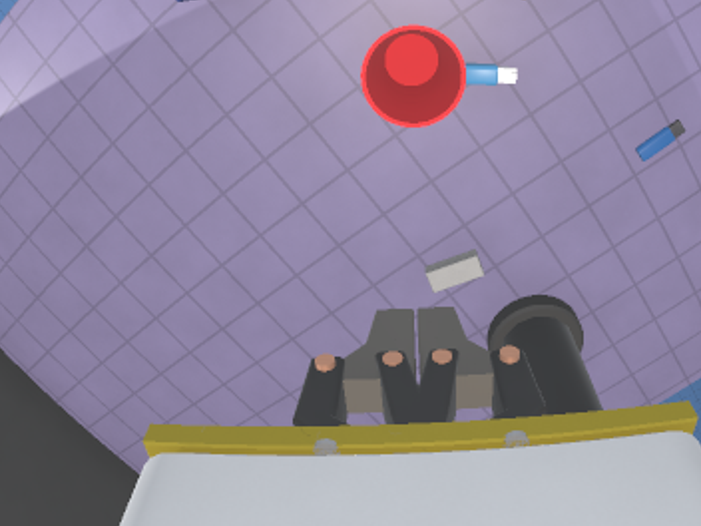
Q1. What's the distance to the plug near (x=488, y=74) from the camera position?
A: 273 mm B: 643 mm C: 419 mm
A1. C

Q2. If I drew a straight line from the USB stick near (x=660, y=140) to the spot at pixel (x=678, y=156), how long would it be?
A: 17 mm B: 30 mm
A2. B

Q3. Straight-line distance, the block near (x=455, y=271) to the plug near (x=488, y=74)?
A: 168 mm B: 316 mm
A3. A

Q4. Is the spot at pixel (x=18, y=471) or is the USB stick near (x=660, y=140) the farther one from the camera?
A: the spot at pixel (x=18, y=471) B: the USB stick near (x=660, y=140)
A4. A

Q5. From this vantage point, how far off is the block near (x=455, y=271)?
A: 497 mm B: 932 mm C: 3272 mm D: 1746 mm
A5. A

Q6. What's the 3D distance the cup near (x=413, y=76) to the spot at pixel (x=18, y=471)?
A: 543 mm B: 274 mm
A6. A

